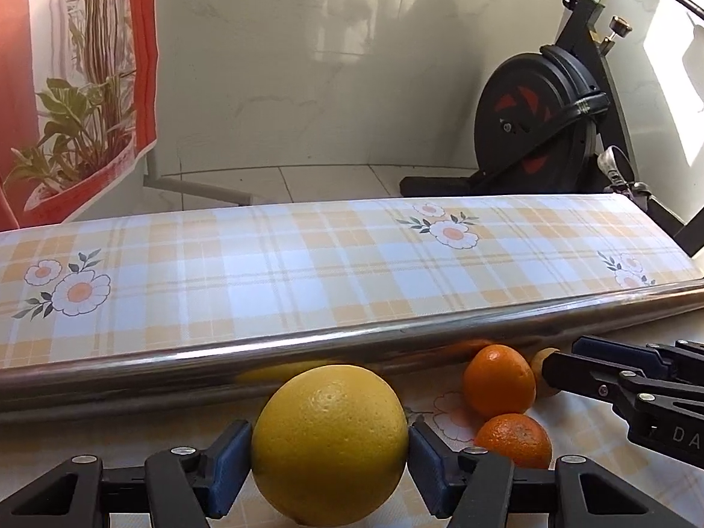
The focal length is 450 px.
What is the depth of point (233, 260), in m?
0.283
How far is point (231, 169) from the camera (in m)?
1.260
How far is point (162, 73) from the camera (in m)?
0.969
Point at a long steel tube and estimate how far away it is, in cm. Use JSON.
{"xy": [276, 356], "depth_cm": 19.9}
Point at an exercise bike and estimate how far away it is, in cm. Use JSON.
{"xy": [547, 121], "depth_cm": 93.9}
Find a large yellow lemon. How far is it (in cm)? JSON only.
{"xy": [330, 447], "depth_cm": 12.6}
